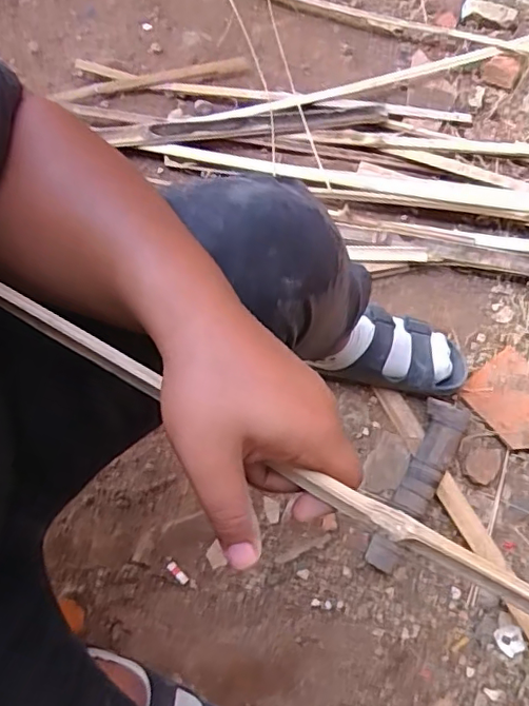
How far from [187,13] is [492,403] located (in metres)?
0.913

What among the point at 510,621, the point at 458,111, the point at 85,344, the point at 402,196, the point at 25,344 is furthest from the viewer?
the point at 458,111

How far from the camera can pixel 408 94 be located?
3.466ft

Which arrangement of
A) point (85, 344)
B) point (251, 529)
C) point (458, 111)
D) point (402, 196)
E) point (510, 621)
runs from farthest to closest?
point (458, 111) > point (402, 196) > point (510, 621) > point (85, 344) > point (251, 529)

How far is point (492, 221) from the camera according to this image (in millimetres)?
943

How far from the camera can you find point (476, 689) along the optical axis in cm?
70.4

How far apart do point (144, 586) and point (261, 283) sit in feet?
1.650

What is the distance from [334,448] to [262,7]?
1118 mm

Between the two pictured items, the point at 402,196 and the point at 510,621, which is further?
the point at 402,196

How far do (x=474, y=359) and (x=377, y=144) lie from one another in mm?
403

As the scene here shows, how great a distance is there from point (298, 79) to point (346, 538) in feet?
2.675

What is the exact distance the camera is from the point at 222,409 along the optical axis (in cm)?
29.2

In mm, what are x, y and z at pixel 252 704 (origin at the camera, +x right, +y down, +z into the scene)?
(-14, 427, 701)

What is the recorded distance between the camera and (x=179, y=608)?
739 mm

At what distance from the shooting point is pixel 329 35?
1146 mm

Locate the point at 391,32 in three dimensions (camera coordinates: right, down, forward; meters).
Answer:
(0.241, -0.601, 1.132)

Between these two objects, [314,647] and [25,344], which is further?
[314,647]

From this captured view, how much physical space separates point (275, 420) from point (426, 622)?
581 mm

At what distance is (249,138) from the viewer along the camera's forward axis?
998mm

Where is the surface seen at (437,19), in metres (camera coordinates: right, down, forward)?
(0.326, -0.622, 1.122)

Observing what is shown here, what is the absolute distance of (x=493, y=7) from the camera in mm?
1089

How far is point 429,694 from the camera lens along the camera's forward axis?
706 mm

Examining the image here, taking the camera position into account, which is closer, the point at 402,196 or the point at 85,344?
the point at 85,344
